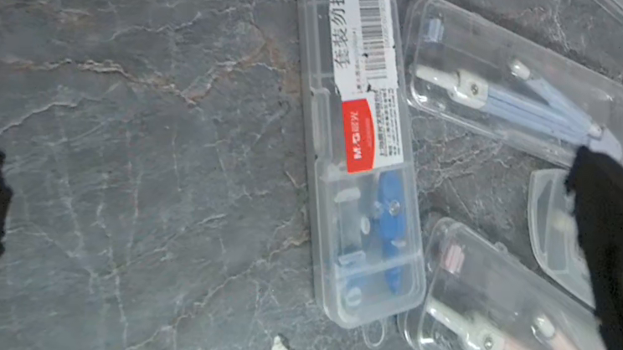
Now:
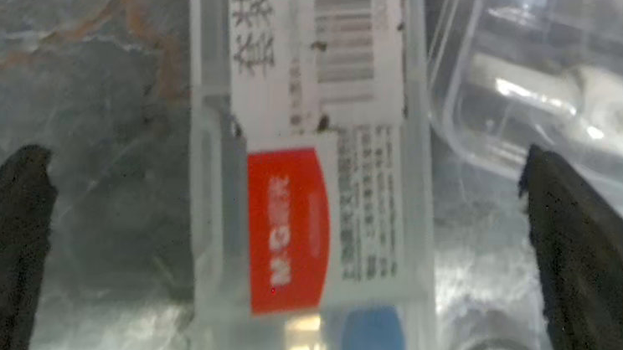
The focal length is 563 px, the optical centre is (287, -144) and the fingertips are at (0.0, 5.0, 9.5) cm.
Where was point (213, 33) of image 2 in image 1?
[325, 50]
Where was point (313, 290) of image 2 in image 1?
[370, 161]
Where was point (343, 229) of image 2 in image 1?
[379, 134]
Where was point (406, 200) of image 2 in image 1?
[401, 121]
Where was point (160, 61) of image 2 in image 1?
[284, 75]
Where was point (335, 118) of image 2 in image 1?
[373, 85]
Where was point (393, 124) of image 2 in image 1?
[394, 88]
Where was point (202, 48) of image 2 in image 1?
[320, 57]
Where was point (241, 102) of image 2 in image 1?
[339, 79]
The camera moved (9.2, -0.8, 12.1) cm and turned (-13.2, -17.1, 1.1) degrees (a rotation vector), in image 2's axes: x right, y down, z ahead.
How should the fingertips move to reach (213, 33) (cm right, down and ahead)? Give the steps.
Match in image 1: (325, 50)
Lens distortion: small
With the camera's turn undone = (325, 50) rotated by (13.2, 17.1, -1.1) degrees = (499, -82)
Disparity in x = 499 - 213 = 286 px
Pixels from centre = 499 - 287 = 212 px
Depth = (focal length × move right - pixels from centre × move ahead) / disparity = (563 × 9.2 - 212 × 12.1) / 286 = (5179.6 - 2565.2) / 286 = 2614.4 / 286 = 9.1 cm
Right of the camera ≈ -1.2 cm
Down from the camera ≈ 2.7 cm
From the fingertips = (right, down, depth) - fingertips = (-1.2, 2.7, 9.1) - (0.0, 5.0, 9.5) = (-1.2, -2.3, -0.4) cm
Between the fingers? no
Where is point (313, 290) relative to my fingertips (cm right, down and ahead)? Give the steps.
Match in image 1: (370, 161)
Lens distortion: small
With the camera's turn undone = (370, 161) rotated by (13.2, 17.1, -1.1) degrees = (543, 25)
Disparity in y = 25 - 290 = -265 px
Pixels from centre = 25 - (-144) = 169 px
Depth = (focal length × move down - pixels from centre × move ahead) / disparity = (563 × (-0.8) - 169 × 12.1) / (-265) = (-450.4 - 2044.9) / (-265) = -2495.3 / (-265) = 9.4 cm
Right of the camera ≈ 0.4 cm
Down from the camera ≈ 6.8 cm
From the fingertips = (right, down, depth) - fingertips = (0.4, 6.8, 9.4) - (0.0, 5.0, 9.5) = (0.4, 1.8, -0.1) cm
Between the fingers? maybe
